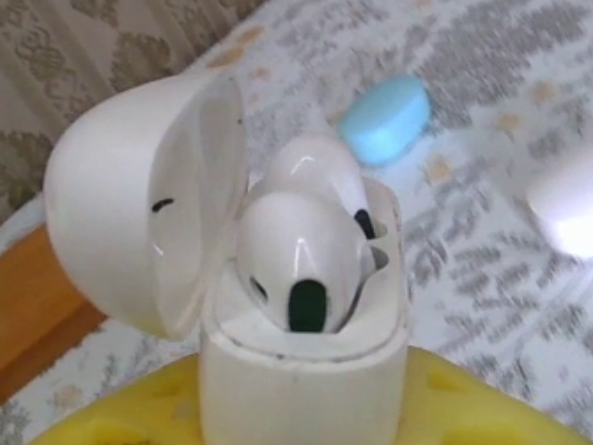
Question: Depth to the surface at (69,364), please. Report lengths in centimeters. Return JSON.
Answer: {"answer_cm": 37.6}

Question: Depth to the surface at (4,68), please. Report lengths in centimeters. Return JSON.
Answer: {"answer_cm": 54.0}

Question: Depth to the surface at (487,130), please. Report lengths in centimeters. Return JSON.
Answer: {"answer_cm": 36.8}

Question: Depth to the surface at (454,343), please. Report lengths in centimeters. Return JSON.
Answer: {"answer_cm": 27.8}

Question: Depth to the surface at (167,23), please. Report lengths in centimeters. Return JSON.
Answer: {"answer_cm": 62.8}

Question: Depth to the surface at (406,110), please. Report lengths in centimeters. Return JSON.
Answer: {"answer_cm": 37.7}

